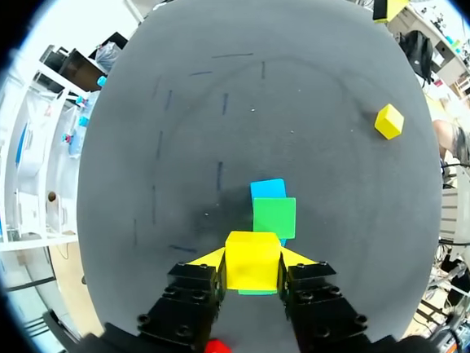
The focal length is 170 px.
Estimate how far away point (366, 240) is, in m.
0.168
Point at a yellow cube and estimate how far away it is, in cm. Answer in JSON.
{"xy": [253, 254], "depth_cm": 9.1}
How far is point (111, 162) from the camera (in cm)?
19.7
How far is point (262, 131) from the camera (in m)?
0.186
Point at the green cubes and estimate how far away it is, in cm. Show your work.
Location: (275, 217)
Endpoints: (253, 218), (295, 218)
Span in pixels = 295 − 253 = 42 px
Physical span ≈ 3.0 cm
Depth = focal length × physical span ÷ span in pixels = 170 × 3.0 ÷ 42 = 12.1 cm
